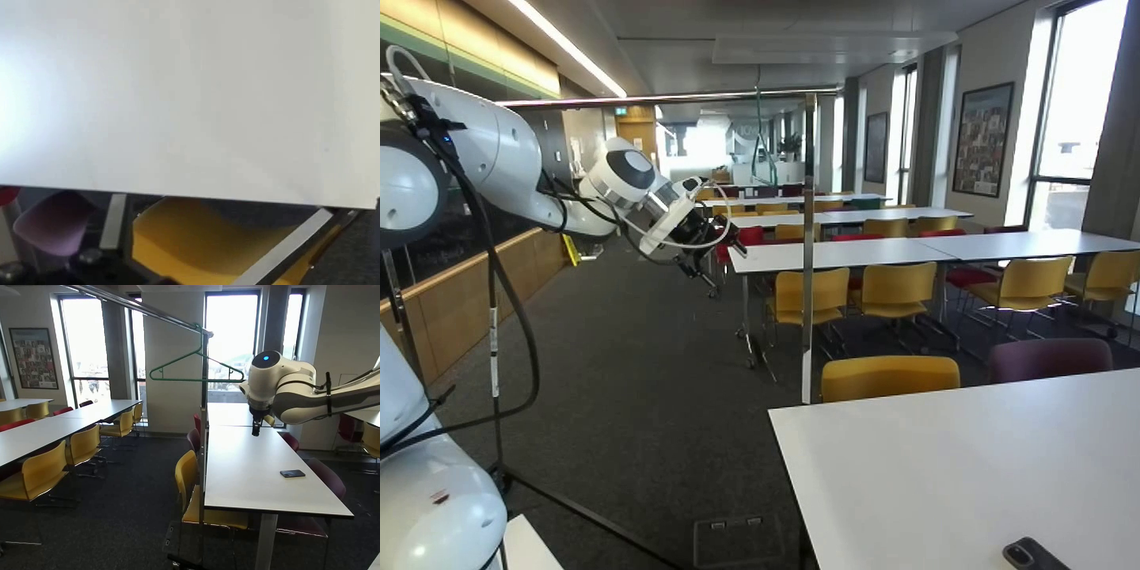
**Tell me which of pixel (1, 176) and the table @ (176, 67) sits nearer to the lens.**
The table @ (176, 67)

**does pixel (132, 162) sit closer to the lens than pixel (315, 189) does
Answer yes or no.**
No

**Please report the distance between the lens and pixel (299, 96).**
~67.1 cm

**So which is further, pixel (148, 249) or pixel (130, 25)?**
Pixel (148, 249)

